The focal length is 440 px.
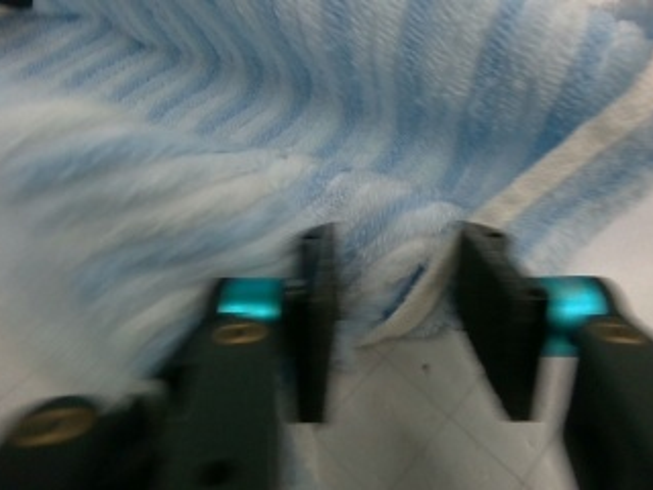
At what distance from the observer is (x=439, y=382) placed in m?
0.100

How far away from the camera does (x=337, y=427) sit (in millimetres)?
97

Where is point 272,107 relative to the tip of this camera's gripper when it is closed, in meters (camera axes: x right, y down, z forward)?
(-0.030, -0.045, 0.008)

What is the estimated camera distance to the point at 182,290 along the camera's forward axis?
9.2cm

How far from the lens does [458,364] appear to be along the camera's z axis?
10.1 cm

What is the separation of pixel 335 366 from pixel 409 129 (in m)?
0.060

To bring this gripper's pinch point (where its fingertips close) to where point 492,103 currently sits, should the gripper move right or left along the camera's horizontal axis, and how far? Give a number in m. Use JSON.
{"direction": "right", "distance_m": 0.023}

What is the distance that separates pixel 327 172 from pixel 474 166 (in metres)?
0.035

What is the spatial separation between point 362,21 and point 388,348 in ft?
0.247

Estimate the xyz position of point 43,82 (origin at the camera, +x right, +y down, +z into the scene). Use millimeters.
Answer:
(-76, -44, 122)

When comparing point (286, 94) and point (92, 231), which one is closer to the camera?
point (92, 231)

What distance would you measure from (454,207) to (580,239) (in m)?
0.031

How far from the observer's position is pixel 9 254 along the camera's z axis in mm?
98

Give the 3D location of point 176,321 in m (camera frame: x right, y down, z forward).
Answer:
(-0.029, 0.015, 0.089)

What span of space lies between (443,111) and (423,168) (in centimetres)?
1.4

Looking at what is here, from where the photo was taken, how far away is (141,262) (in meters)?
0.095

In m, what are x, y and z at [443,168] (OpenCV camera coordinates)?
(0.028, -0.018, 0.104)

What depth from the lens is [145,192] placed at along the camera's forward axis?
10.1cm

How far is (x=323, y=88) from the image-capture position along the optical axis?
4.47 inches

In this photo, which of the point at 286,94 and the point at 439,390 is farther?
the point at 286,94

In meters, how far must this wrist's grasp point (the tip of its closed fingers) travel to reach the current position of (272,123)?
0.050

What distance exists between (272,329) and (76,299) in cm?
5.0

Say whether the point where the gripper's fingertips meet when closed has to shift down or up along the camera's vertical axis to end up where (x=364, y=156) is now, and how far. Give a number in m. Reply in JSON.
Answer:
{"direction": "up", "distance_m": 0.031}

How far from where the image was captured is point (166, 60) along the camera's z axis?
13.0cm

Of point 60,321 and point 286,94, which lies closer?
point 60,321
